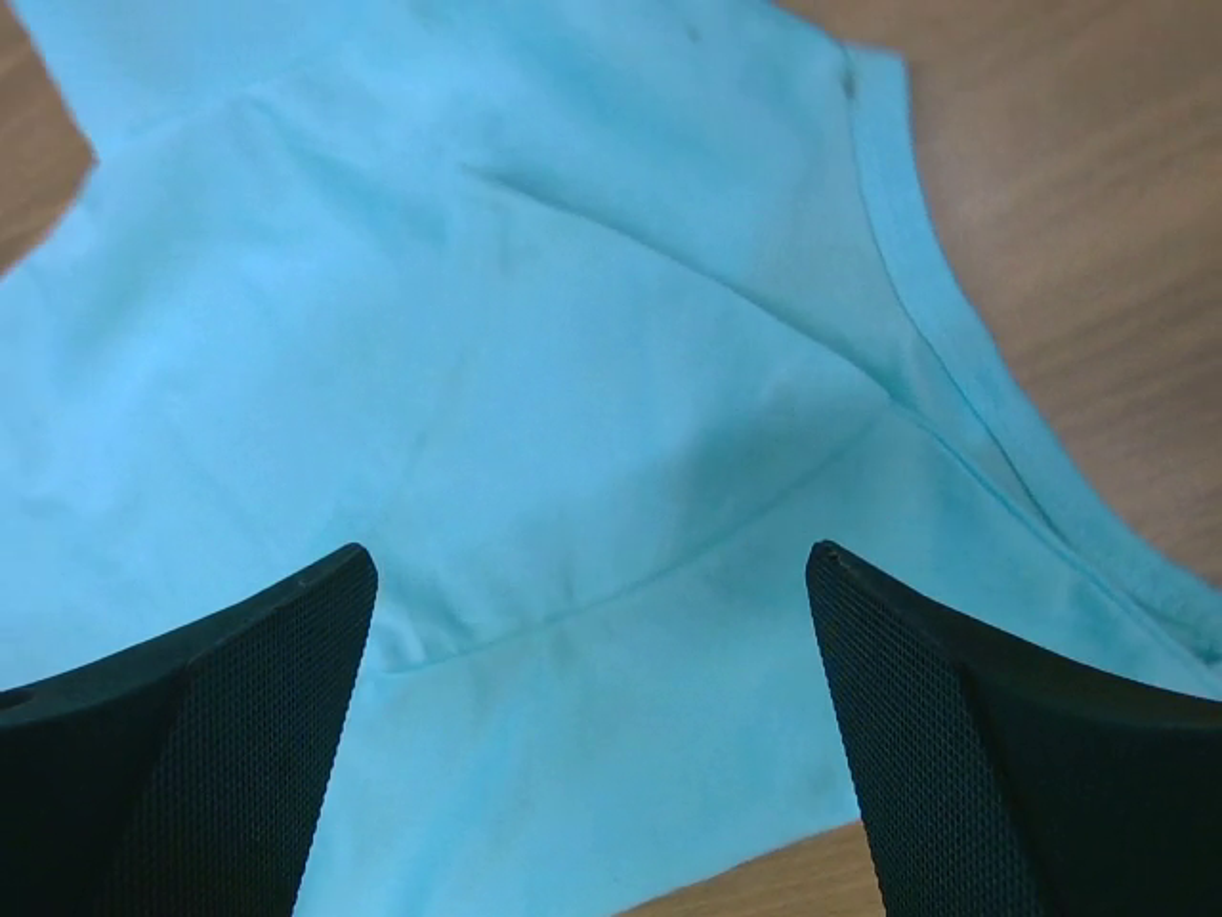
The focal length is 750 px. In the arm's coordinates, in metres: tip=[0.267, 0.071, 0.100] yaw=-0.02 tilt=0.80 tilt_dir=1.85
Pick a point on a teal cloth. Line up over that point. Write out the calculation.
Teal cloth: pixel (562, 304)
Where the gripper would land: (678, 493)
Error right in the image ~ -0.036 m
Error up in the image ~ 0.058 m
Image right, in the arm's axes = (cos(yaw), sin(yaw)) = (cos(-0.02), sin(-0.02)) = (1.000, -0.020)
Image up, in the arm's axes = (-sin(yaw), cos(yaw)) = (0.020, 1.000)
Move = error right * image right + error up * image up = -0.036 * (1.000, -0.020) + 0.058 * (0.020, 1.000) = (-0.035, 0.059) m
Goal = tip + move = (0.267, 0.071) + (-0.035, 0.059) = (0.232, 0.130) m
Distance to move = sqrt((-0.035)**2 + 0.059**2) = 0.069 m
Lined up to begin with (within 0.02 m)? 0.069 >= 0.02, so no
